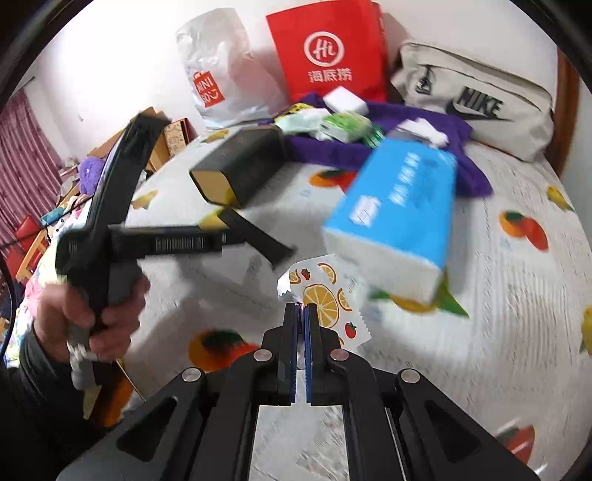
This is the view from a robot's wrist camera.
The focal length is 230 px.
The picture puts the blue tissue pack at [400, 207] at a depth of 0.149 m.
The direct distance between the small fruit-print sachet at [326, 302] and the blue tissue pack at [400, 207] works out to 0.085 m.
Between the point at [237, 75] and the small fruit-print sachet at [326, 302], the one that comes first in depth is the small fruit-print sachet at [326, 302].
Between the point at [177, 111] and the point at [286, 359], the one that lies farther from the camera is the point at [177, 111].
